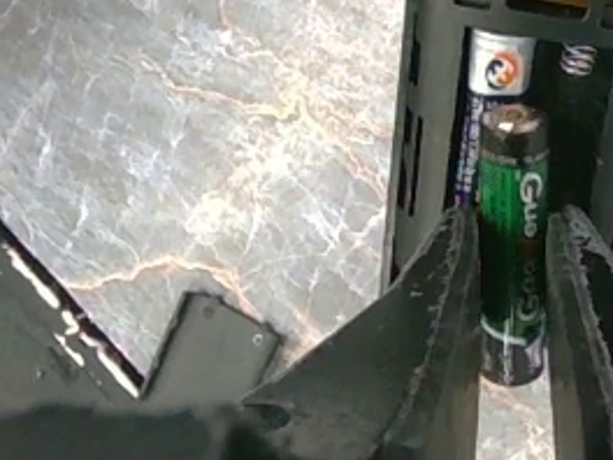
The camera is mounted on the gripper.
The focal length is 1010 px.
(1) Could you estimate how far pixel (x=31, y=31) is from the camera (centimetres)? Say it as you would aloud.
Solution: Thirty-eight centimetres
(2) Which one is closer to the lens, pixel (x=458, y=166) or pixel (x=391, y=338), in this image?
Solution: Pixel (x=391, y=338)
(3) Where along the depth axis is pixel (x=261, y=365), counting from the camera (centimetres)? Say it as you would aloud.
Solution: Thirty-six centimetres
